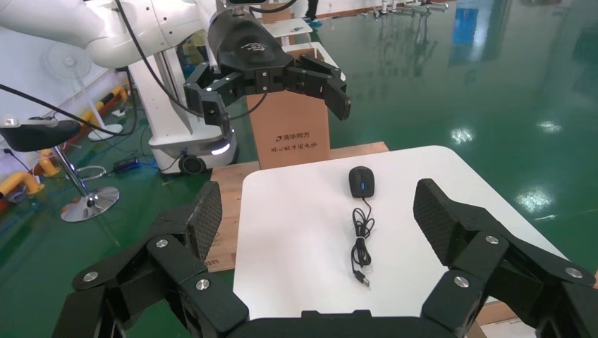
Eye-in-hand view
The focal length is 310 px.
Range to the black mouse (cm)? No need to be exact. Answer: 72 centimetres
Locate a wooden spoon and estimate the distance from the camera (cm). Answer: Not in the image
